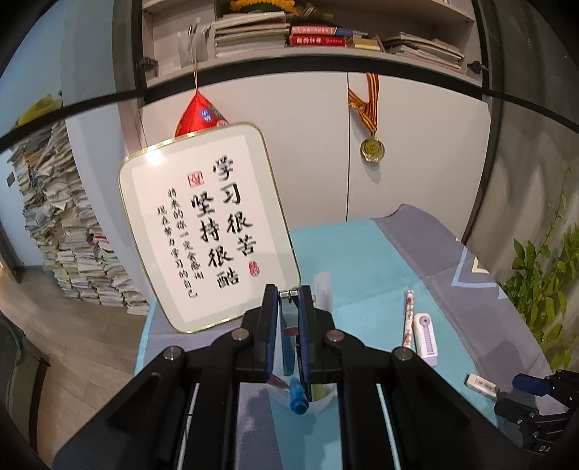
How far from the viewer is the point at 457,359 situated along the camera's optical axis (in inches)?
7.35

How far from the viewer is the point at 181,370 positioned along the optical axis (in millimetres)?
60

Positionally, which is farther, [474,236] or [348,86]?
[474,236]

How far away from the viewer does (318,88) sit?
422 mm

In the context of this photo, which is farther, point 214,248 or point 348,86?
point 348,86

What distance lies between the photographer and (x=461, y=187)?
1.921ft

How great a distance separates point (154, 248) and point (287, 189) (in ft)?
1.30

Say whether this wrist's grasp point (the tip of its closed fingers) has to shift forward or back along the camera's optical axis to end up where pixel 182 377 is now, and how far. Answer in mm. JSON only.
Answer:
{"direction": "back", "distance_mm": 71}

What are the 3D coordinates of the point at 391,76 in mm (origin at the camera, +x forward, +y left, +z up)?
(405, -253, 399)

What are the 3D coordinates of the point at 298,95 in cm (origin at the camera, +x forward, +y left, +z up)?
(43.0, -1.7, 31.8)

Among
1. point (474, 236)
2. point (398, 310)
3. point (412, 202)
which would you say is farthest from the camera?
point (474, 236)

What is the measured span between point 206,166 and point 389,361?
0.846ft

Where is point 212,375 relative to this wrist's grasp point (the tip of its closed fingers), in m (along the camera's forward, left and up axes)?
(-0.073, 0.024, -0.010)

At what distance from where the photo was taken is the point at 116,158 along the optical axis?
0.40 m

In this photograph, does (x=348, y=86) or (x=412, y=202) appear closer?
(x=348, y=86)

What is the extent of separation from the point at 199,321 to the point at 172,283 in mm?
63

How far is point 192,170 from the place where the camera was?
0.24 m

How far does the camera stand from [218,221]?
0.26 meters

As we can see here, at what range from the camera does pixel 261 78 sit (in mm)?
399

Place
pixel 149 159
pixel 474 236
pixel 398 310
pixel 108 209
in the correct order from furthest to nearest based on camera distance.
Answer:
1. pixel 474 236
2. pixel 108 209
3. pixel 398 310
4. pixel 149 159

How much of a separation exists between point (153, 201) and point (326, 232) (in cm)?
30.6

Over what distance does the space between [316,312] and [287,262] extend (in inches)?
7.81

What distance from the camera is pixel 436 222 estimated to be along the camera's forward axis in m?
0.42

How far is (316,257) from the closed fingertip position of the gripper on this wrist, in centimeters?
24.0

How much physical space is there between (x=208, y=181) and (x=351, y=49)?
0.47 m

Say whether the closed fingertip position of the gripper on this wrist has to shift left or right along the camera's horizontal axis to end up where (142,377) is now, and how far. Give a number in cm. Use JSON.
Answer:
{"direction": "left", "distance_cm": 4.9}

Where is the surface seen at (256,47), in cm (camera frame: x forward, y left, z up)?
(39.5, 8.3, 46.4)
